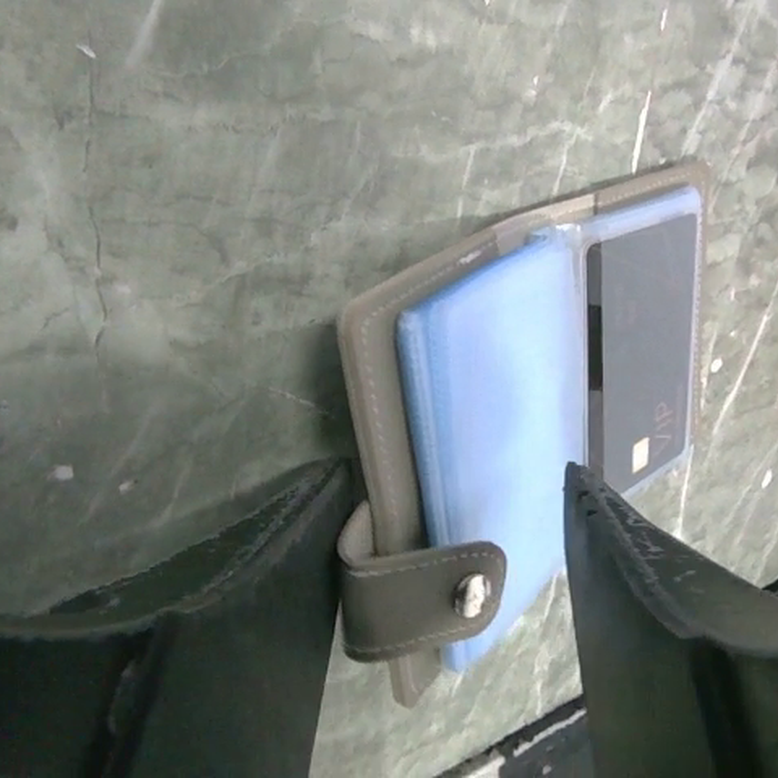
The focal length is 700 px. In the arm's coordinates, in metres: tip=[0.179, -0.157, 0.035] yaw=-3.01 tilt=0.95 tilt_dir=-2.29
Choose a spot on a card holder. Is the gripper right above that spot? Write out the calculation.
Card holder: pixel (418, 590)
Where the gripper would land: (457, 475)
Offset right in the image ~ -0.022 m
Offset up in the image ~ -0.013 m
Image right, in the arm's axes = (cos(yaw), sin(yaw)) = (cos(-3.01), sin(-3.01)) = (-0.991, -0.131)
Image up, in the arm's axes = (-sin(yaw), cos(yaw)) = (0.131, -0.991)
Move = offset right * image right + offset up * image up = -0.022 * (-0.991, -0.131) + (-0.013) * (0.131, -0.991) = (0.020, 0.016) m
Goal = tip + move = (0.179, -0.157) + (0.020, 0.016) = (0.199, -0.141) m
Distance to move = sqrt(0.020**2 + 0.016**2) = 0.026 m
Lined up (within 0.02 m)? 0.026 >= 0.02, so no
